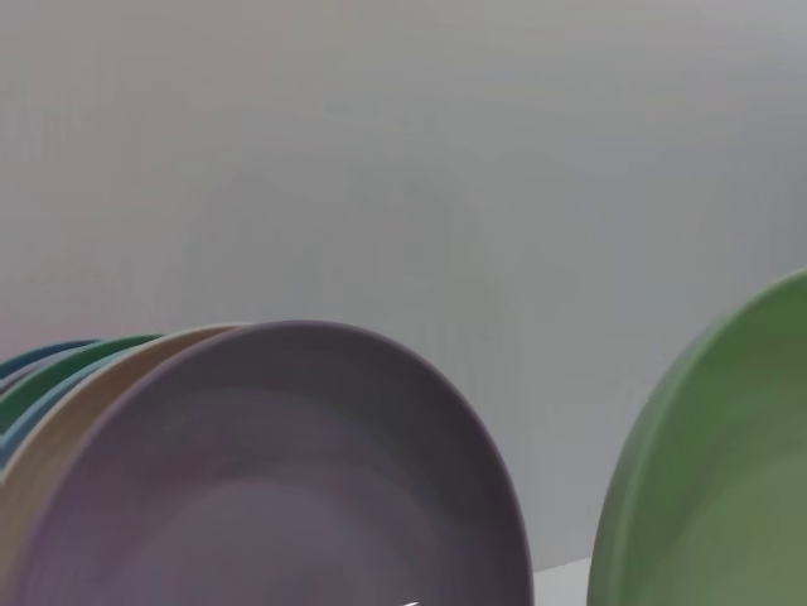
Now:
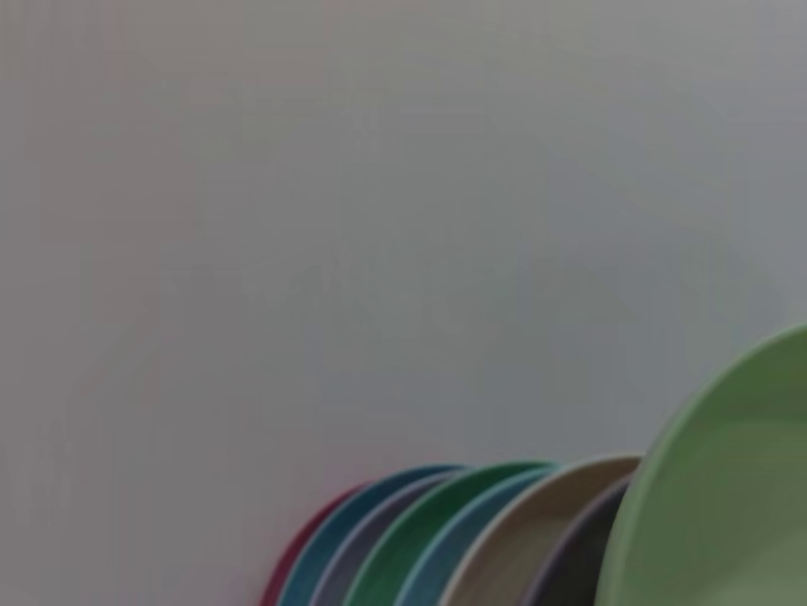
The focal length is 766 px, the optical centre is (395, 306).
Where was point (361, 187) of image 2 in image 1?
[65, 40]
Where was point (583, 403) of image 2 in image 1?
[278, 301]
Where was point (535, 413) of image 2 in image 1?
[228, 305]
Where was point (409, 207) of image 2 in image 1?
[118, 73]
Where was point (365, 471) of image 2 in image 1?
[32, 344]
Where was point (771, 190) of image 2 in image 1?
[480, 126]
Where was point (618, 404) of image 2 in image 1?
[312, 306]
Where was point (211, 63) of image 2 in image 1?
out of view
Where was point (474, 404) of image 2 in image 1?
[166, 289]
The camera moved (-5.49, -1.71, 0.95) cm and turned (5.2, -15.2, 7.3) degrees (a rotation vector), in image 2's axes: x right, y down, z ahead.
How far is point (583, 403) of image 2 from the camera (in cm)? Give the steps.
In image 1: (278, 301)
Lens distortion: small
With the camera's turn undone = (278, 301) rotated by (-5.2, 15.2, -7.3) degrees = (487, 373)
Disparity in x = 487 - 583 = -96 px
Pixels from centre = 487 - 395 = 92 px
Depth = (focal length * move right - pixels from centre * move ahead) / disparity = (766 * (-5.49) - 92 * 0.95) / (-96) = (-4205.34 - 87.4) / (-96) = -4292.74 / (-96) = 44.7 cm
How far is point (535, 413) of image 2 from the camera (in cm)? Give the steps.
In image 1: (228, 305)
Lens distortion: small
With the camera's turn undone = (228, 305) rotated by (-5.2, 15.2, -7.3) degrees = (439, 382)
Disparity in x = 439 - 535 = -96 px
Pixels from centre = 439 - 395 = 44 px
Depth = (focal length * move right - pixels from centre * move ahead) / disparity = (766 * (-5.49) - 44 * 0.95) / (-96) = (-4205.34 - 41.8) / (-96) = -4247.14 / (-96) = 44.2 cm
